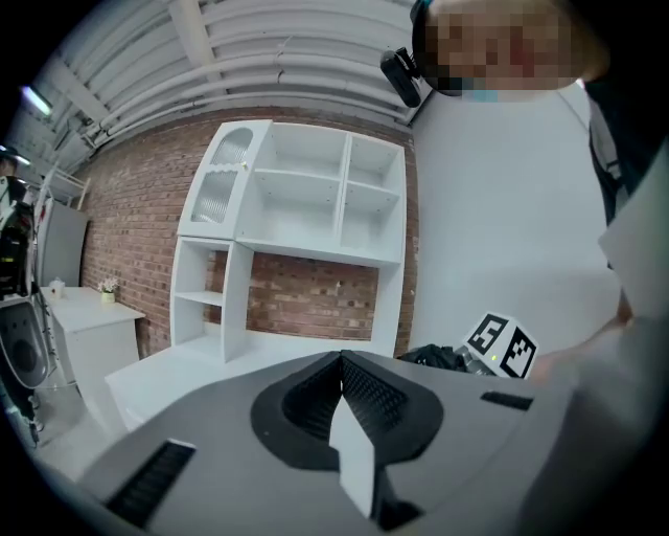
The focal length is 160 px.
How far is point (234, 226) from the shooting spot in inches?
21.17

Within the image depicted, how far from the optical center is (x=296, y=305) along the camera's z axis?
872 mm

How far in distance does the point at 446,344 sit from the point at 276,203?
118.2cm

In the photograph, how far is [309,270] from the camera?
2.937ft

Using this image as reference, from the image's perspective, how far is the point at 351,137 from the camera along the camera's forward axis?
2.150 feet

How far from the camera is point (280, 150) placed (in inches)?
30.82

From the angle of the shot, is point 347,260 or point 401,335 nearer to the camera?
point 347,260

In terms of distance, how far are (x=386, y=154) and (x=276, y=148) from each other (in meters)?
0.631

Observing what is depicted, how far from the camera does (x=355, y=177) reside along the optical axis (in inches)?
35.12

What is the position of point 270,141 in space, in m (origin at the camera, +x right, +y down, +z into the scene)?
(-0.347, -0.668, 0.656)

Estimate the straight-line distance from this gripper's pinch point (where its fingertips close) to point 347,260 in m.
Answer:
0.642

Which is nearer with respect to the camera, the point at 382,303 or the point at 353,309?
the point at 382,303

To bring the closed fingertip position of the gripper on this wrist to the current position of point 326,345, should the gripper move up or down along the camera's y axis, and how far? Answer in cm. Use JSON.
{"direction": "down", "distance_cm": 35.5}

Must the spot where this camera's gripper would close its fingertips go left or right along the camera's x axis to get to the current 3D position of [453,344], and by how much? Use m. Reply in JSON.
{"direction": "right", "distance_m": 0.562}

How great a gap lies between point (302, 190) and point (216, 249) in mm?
548

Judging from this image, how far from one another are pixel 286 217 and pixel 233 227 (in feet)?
1.094

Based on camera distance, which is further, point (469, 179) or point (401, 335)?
point (401, 335)

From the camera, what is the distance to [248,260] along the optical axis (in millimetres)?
707

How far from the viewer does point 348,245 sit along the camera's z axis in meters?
0.863

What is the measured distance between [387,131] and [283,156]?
92.6 cm

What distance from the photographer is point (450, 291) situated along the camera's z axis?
0.706 meters

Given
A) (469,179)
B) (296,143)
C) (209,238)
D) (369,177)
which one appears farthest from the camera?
(369,177)

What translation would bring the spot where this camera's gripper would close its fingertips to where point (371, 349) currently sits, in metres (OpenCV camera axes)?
(0.187, 0.392, 0.707)

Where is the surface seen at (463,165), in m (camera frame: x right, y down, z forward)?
(0.677, -0.553, 0.615)

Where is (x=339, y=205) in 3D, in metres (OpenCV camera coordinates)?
(0.010, -0.262, 0.620)

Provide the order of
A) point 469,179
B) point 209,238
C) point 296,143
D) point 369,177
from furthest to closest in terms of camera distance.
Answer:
1. point 369,177
2. point 296,143
3. point 469,179
4. point 209,238

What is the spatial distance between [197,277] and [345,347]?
0.855 m
